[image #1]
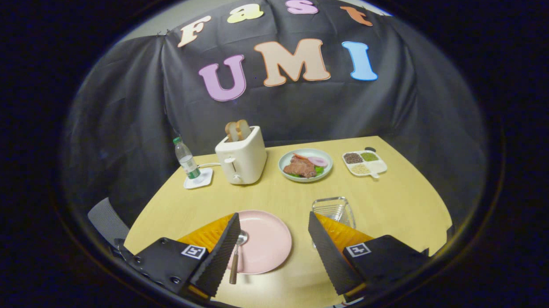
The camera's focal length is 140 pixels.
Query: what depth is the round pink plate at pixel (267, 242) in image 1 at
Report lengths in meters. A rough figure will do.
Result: 0.28 m
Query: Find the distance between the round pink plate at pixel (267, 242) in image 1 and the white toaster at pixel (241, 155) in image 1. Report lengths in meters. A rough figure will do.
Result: 0.29 m
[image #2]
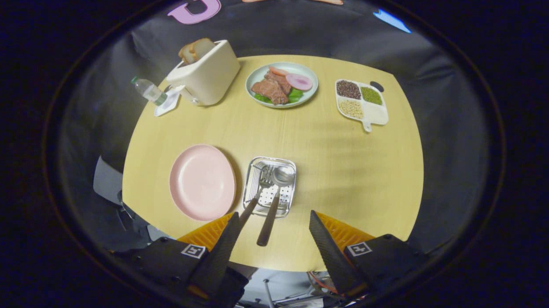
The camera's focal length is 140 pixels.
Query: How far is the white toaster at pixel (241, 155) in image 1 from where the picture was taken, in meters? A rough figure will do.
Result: 0.43 m
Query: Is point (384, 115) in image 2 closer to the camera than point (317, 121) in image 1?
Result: Yes
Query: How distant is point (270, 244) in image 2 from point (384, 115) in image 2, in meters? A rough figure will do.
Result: 0.49 m
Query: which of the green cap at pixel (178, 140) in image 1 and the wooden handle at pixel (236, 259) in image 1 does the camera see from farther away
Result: The green cap
